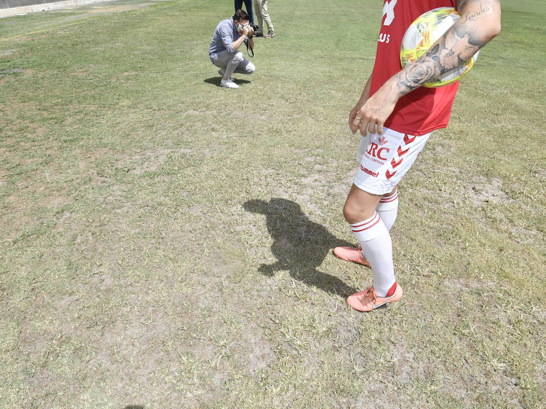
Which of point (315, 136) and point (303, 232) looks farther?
point (315, 136)

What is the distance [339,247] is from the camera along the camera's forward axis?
297 centimetres

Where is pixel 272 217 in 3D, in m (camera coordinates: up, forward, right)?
(-0.12, 3.41, 0.00)

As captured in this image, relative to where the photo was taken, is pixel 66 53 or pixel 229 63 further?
pixel 66 53

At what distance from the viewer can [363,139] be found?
2.23 metres

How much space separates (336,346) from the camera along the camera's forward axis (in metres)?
2.20

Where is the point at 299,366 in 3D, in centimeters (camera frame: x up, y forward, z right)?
(-93, 206, 15)

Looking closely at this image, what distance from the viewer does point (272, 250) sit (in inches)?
118

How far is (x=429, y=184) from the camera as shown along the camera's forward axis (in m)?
3.99

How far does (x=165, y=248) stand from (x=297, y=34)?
10.8m

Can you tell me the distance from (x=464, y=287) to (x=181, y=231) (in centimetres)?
229

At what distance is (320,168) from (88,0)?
857 inches

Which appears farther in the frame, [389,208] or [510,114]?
[510,114]

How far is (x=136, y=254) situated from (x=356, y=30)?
12.6m

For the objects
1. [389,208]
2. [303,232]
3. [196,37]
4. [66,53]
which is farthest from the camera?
[196,37]

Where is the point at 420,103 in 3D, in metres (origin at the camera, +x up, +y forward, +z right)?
(0.49, 1.77, 0.72)

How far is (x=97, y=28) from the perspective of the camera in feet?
39.7

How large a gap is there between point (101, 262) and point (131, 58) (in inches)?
290

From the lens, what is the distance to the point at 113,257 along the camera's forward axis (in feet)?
9.40

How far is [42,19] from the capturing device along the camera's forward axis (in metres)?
14.3

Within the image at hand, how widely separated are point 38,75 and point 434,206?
24.9ft

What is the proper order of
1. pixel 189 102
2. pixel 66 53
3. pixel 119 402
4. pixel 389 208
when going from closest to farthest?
1. pixel 119 402
2. pixel 389 208
3. pixel 189 102
4. pixel 66 53

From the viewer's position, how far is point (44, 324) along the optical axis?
230 centimetres
